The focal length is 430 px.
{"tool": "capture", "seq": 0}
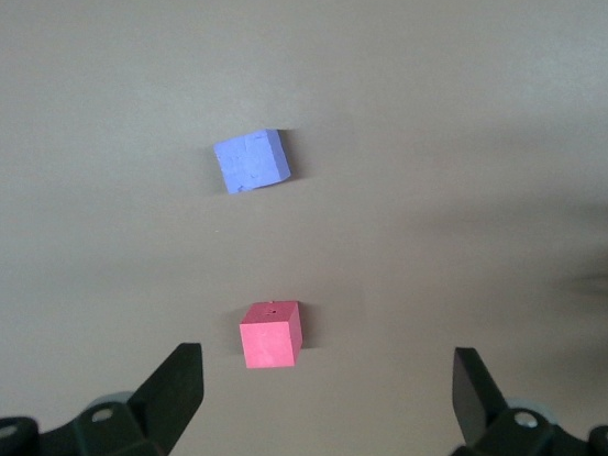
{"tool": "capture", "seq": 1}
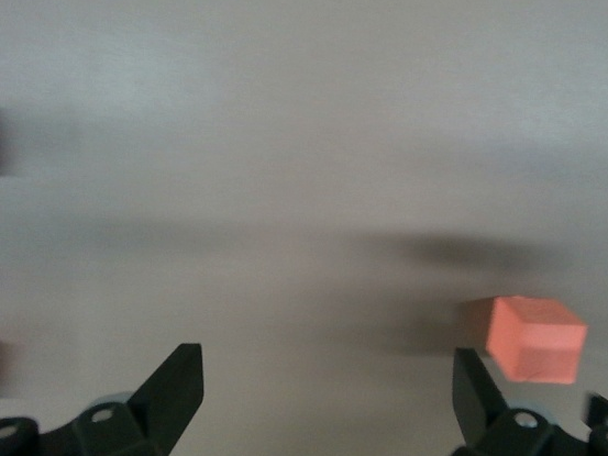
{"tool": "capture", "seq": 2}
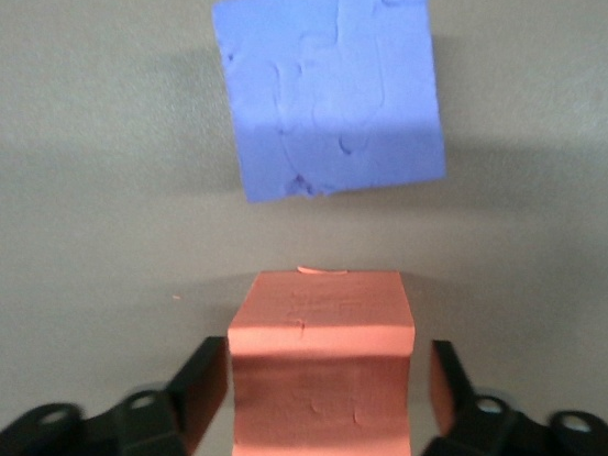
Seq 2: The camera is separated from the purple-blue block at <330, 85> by 12 cm.
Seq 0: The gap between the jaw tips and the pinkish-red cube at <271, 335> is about 36 cm.
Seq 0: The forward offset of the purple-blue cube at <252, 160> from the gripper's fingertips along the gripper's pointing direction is 31 cm.
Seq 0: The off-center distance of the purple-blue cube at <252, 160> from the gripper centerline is 10 cm left.
